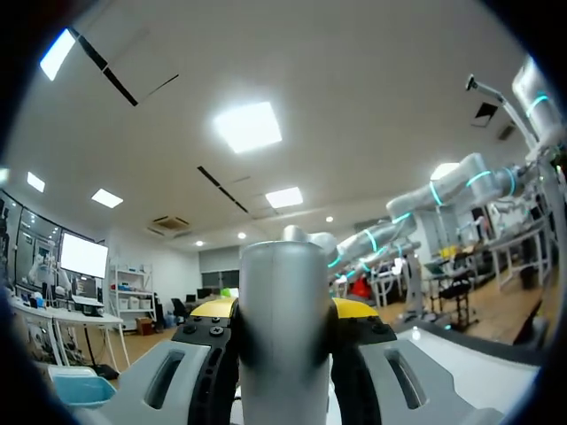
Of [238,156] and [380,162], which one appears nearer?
[238,156]

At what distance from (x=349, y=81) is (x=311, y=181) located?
1.87m

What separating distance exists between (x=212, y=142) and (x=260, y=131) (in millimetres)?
610

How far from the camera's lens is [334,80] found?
1390 millimetres

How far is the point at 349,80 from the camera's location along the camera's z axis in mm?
1380

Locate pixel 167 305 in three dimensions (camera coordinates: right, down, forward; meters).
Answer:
(-3.281, 2.347, 3.976)

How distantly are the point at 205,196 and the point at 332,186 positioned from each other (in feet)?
7.44

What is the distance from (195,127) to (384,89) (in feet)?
6.85

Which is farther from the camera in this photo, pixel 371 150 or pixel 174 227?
pixel 174 227

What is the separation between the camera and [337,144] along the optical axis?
7.612 feet

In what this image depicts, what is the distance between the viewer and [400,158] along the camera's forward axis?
2.63 meters

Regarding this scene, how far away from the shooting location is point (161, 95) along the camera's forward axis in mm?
1162

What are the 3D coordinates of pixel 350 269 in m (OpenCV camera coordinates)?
(0.573, 0.462, 1.616)

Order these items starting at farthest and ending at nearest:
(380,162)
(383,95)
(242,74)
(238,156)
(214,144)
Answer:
(380,162) > (238,156) > (214,144) > (383,95) > (242,74)

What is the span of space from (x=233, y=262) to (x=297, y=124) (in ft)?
14.32

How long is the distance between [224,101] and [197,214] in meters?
2.66

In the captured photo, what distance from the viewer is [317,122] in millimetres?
1933

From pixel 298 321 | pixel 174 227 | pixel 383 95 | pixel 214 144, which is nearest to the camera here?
pixel 298 321

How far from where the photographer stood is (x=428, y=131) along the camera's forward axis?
78.04 inches

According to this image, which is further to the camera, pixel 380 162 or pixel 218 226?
pixel 218 226

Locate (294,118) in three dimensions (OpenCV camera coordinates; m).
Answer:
(0.072, -1.102, 1.835)

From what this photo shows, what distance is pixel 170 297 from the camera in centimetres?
414.6

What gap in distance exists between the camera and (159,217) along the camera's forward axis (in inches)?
132.18
